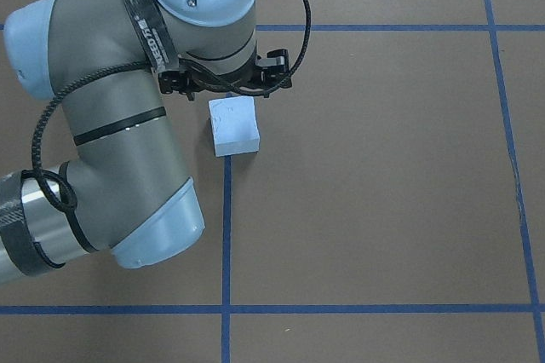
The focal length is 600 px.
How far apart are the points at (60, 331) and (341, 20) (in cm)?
58.0
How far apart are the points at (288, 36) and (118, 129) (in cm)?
49.4
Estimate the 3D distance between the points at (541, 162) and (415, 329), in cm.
29.1
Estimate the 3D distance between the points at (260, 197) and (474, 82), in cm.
35.8
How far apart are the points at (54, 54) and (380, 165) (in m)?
0.522
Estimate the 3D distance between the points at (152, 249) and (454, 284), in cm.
49.2
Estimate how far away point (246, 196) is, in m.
0.811
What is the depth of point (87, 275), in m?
0.768
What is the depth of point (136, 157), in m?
0.443
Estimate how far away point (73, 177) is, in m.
0.449
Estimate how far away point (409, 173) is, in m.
0.823
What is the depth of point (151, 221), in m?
0.440
